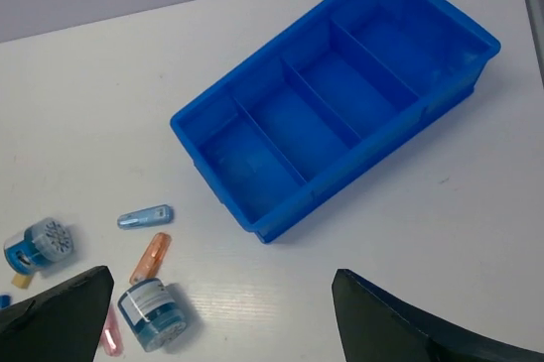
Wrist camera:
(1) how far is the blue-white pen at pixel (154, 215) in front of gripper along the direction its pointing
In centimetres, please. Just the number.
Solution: 29.0
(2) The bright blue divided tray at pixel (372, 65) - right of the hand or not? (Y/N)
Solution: Y
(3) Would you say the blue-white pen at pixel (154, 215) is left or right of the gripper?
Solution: left
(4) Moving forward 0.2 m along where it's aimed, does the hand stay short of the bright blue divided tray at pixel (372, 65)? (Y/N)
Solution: Y
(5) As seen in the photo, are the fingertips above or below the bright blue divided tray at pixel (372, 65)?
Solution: below
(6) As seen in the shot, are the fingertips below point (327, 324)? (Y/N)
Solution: N
